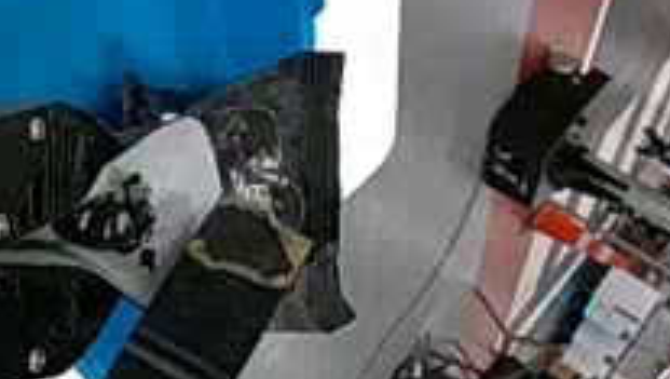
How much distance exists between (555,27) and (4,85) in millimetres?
3240

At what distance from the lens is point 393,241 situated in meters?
3.218

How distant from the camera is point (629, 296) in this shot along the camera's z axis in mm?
7948

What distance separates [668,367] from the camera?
863.3 centimetres

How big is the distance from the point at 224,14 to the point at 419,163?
253.6 cm

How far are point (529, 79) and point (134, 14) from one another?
3.163 metres

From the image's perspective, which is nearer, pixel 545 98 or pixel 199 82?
pixel 199 82

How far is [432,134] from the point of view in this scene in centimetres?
291.1

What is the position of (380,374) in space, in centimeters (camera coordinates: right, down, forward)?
(28.0, 114.7, 425.3)

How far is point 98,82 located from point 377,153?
408 mm

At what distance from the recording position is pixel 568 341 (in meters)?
8.281

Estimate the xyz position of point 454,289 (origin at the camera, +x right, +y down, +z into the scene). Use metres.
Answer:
(0.785, 0.664, 4.552)

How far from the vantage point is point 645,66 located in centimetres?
515.5

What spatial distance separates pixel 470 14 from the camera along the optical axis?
2.628 metres

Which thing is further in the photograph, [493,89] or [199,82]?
[493,89]

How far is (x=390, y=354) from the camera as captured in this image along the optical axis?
4220 mm

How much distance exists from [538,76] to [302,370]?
179.1cm

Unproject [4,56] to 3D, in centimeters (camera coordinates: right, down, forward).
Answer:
(-17.5, -7.0, 38.1)

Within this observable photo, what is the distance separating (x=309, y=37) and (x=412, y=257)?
314.9 cm

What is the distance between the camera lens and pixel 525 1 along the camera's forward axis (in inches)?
115.73
